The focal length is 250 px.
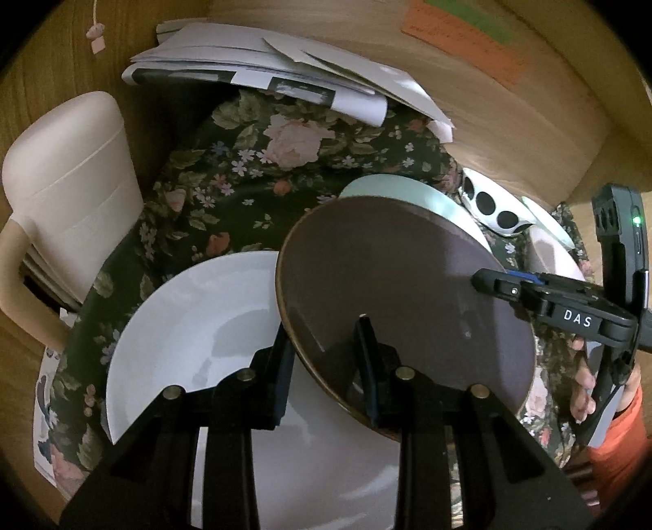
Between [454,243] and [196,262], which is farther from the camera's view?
[454,243]

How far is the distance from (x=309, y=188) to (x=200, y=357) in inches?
7.54

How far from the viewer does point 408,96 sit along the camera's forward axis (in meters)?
0.172

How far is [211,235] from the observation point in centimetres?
19.5

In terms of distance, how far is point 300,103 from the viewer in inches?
6.98

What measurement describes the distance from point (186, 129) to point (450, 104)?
1.154 feet

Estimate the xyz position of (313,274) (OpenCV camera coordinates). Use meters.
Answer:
(-0.006, 0.006, 0.141)

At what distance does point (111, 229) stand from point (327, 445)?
0.555 feet

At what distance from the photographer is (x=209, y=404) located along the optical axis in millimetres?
68

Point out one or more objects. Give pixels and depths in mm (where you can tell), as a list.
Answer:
- brown plate (399,285): 167 mm
- wooden tabletop (530,135)
- white plate (196,326): 136 mm
- pale green plate (408,188): 281 mm
- cream chair (69,196)
- dark floral cloth (253,171): 216 mm

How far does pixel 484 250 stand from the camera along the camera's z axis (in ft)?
0.649

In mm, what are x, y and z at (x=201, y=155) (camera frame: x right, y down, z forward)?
(-112, -96, 191)

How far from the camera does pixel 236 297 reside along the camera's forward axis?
0.154 meters

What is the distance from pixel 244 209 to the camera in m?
0.216

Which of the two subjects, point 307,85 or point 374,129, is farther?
point 374,129

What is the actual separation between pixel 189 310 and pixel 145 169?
0.432 feet

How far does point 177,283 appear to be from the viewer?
0.454 feet

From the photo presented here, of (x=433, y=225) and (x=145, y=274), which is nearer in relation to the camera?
(x=145, y=274)
